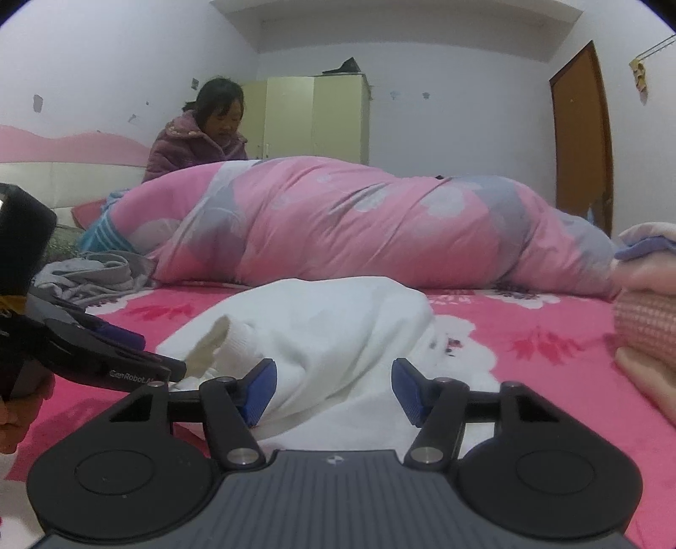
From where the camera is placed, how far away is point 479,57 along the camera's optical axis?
186.3 centimetres

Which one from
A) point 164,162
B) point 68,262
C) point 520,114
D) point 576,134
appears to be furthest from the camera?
point 520,114

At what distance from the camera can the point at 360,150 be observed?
76.40 inches

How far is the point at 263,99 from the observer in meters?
1.85

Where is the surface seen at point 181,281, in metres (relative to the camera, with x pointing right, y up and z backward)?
(-0.334, 0.020, -0.623)

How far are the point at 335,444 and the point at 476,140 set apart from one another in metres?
2.51

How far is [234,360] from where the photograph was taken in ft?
0.65

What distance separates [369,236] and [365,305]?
0.961 feet

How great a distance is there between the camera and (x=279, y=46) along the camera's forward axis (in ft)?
6.95

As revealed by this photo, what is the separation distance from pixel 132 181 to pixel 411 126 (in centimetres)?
194.9

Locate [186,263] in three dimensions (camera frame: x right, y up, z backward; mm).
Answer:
(-303, 55, -586)

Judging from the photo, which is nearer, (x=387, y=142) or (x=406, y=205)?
(x=406, y=205)

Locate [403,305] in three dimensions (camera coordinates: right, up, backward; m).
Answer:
(0.063, -0.014, -0.296)

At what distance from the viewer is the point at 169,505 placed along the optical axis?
39 mm

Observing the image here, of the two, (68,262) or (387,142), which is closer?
(68,262)

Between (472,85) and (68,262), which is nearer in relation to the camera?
(68,262)

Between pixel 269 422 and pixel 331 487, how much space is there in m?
0.15

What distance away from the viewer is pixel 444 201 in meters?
0.59

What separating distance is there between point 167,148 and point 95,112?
668 mm

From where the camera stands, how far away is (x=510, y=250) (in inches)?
24.03

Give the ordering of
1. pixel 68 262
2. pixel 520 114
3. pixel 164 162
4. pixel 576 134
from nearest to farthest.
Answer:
pixel 68 262, pixel 164 162, pixel 576 134, pixel 520 114

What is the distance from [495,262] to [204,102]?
3.245 ft

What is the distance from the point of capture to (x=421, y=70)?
200.8cm
